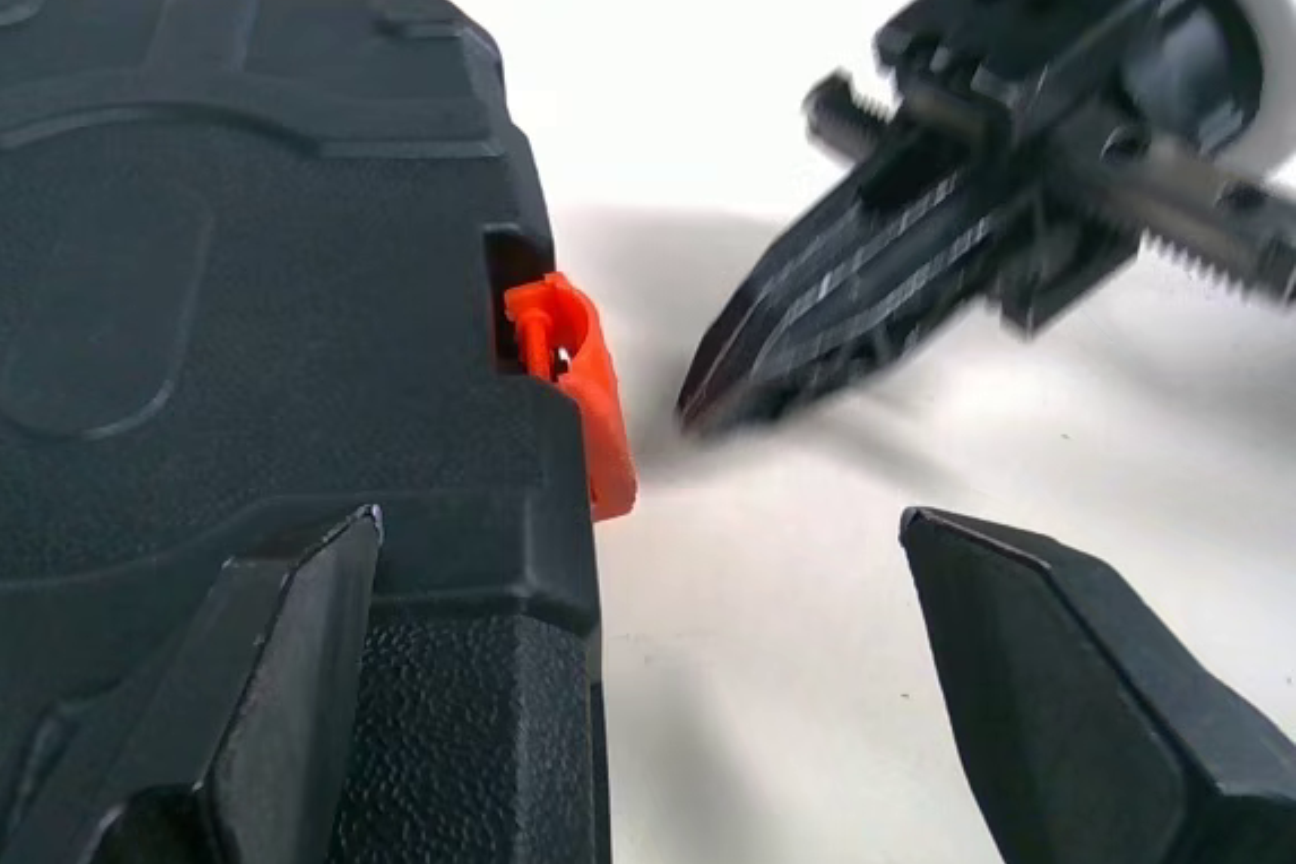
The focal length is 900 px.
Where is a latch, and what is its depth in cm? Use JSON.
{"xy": [584, 387], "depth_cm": 13.5}
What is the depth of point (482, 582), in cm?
10.1
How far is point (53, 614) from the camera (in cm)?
9.5
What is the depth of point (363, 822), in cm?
8.5
